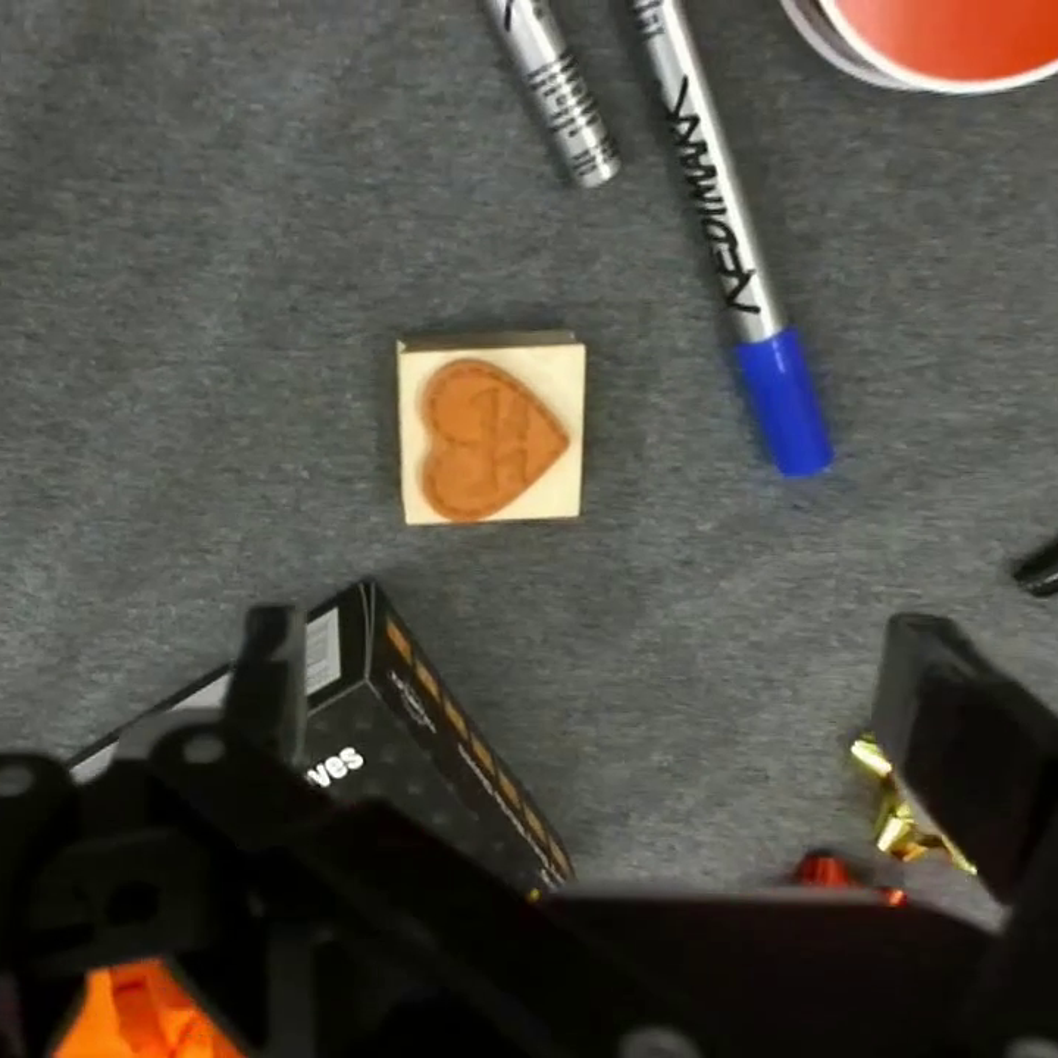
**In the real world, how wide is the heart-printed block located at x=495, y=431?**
4.2 cm, roughly.

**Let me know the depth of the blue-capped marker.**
It's roughly 30.6 cm from the lens.

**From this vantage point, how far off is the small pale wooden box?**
30.0 cm from the camera.

